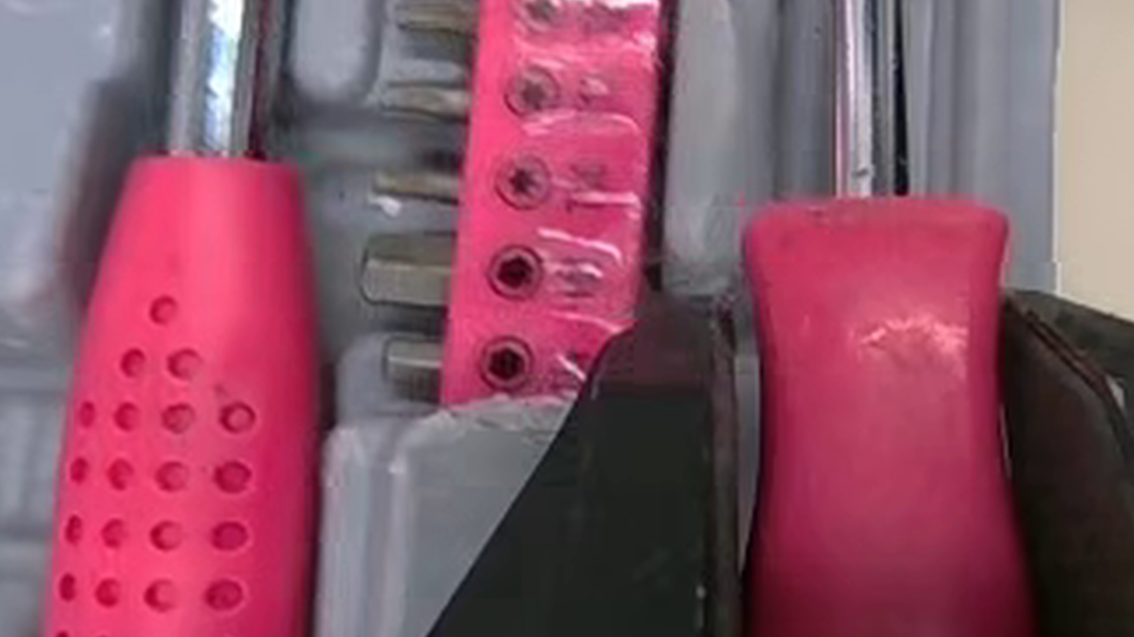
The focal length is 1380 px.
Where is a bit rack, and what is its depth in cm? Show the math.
Location: (540, 141)
Endpoints: (465, 138), (661, 154)
Apparent size = sqrt((661 - 465)^2 + (154 - 138)^2) = 197 px
Actual size: about 1.7 cm
Distance = focal length * actual size / apparent size = 1380 * 1.7 / 197 = 11.9 cm
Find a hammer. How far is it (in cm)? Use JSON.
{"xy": [204, 246], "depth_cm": 11.8}
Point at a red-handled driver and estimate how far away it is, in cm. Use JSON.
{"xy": [876, 593], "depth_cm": 8.1}
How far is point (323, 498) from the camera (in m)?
0.121
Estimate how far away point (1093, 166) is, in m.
0.141
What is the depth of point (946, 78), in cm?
12.4
